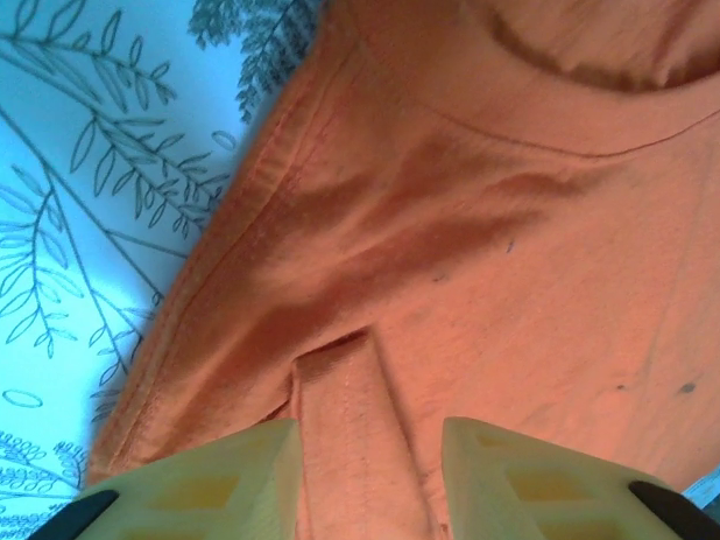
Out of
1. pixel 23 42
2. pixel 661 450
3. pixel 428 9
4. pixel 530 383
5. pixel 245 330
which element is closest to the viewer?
pixel 23 42

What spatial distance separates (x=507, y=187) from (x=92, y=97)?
97mm

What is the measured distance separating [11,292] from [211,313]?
37mm

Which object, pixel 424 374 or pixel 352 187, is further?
pixel 424 374

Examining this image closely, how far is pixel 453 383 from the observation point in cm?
16.2

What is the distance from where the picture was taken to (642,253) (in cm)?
17.6

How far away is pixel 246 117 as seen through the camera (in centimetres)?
8.7

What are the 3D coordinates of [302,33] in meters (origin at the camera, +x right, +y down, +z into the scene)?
(-0.011, -0.044, 0.083)

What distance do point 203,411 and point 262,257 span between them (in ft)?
0.149

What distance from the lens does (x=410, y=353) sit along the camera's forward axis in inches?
5.61

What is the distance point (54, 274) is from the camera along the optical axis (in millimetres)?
87

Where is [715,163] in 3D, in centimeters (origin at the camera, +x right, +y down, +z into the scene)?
(13.2, -3.9, 16.6)

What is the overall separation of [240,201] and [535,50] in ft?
0.252

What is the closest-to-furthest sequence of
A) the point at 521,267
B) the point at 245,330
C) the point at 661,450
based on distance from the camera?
the point at 245,330 < the point at 521,267 < the point at 661,450

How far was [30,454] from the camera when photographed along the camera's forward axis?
0.351 feet

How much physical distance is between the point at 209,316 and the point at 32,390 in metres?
0.041

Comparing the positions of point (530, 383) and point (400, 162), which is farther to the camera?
point (530, 383)

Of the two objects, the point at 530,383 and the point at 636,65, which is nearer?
the point at 636,65

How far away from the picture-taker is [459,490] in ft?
0.259

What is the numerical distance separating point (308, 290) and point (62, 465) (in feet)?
0.248

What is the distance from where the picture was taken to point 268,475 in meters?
0.068

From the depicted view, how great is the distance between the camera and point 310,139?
0.093 m

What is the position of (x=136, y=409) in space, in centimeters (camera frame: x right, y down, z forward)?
(-5.3, 3.3, 10.7)
